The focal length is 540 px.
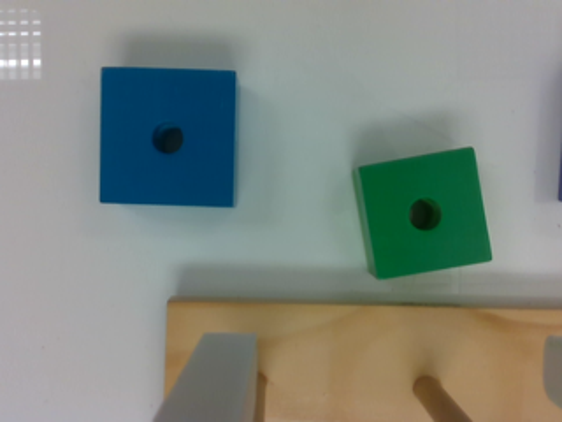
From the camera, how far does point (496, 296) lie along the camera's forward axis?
12.06 inches

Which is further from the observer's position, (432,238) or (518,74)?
(518,74)

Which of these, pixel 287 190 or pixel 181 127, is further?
pixel 287 190

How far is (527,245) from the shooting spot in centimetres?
30.6

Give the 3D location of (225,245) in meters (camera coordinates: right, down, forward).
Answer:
(-0.032, 0.020, 0.305)

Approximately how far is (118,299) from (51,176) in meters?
0.078

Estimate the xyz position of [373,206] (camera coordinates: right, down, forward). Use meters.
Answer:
(0.047, -0.002, 0.276)

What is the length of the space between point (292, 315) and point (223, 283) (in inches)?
1.74

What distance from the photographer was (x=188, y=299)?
29.3cm

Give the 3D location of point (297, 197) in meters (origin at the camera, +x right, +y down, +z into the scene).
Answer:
(0.009, -0.007, 0.305)

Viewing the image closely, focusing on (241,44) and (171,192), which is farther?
(241,44)

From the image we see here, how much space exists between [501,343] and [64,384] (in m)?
0.242

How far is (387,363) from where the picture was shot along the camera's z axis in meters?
0.293

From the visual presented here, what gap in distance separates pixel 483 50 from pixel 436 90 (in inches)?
1.35

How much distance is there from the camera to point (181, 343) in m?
0.290

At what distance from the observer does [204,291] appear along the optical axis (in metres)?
0.306

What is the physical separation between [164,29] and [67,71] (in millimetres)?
59

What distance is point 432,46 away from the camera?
0.994 ft

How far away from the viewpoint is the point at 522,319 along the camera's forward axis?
29.0cm

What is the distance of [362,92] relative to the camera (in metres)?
0.303

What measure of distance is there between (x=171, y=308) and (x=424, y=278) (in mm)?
141
